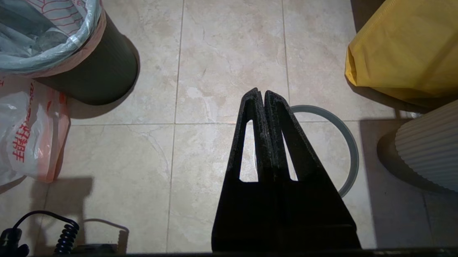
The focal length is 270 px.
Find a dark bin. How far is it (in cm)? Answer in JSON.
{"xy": [98, 82], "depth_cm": 59.6}
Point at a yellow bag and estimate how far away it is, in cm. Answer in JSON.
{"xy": [427, 55], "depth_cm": 51.2}
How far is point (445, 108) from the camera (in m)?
0.478
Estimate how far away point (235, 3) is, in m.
0.805
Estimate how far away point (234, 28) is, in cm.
78.1
